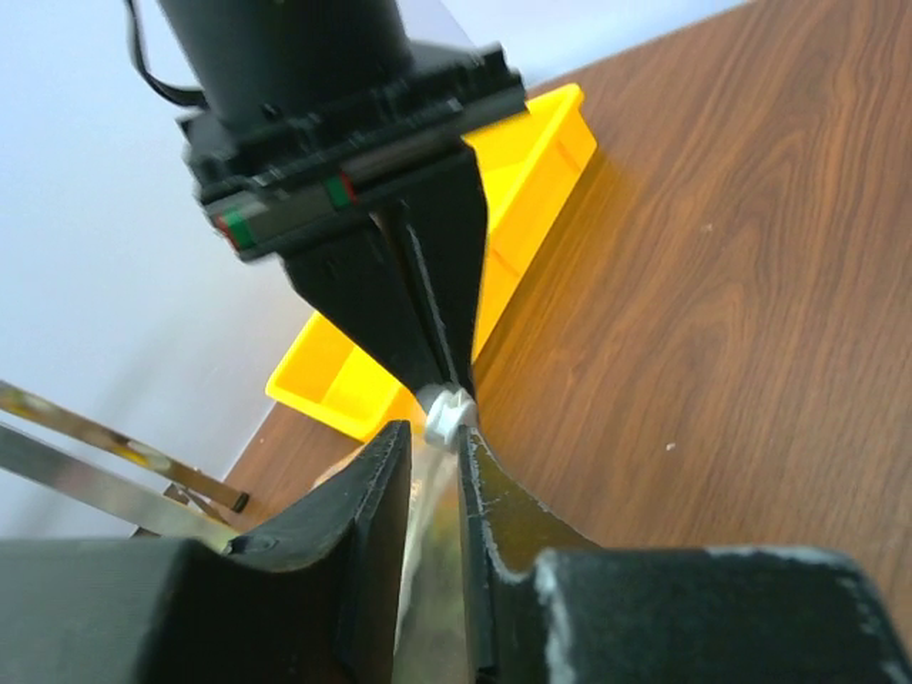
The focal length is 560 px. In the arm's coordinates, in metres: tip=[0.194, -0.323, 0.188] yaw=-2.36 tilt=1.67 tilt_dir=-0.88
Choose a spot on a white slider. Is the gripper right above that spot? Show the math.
White slider: pixel (445, 416)
Spot straight below the gripper: (719, 638)
Error right in the picture ≈ 0.001 m
Error up in the picture ≈ 0.009 m
Picture right, in the arm's axes = (cos(yaw), sin(yaw)) = (cos(-2.36), sin(-2.36)) = (-0.710, -0.704)
Picture up, in the arm's axes = (-sin(yaw), cos(yaw)) = (0.704, -0.710)
Move = error right × picture right + error up × picture up = 0.001 × (-0.710, -0.704) + 0.009 × (0.704, -0.710) = (0.006, -0.007) m
Target = tip + move = (0.194, -0.323) + (0.006, -0.007) = (0.200, -0.330) m
Distance to move = √(0.006² + (-0.007)²) = 0.009 m
Lined up (within 0.02 m)? 0.009 < 0.02, so yes
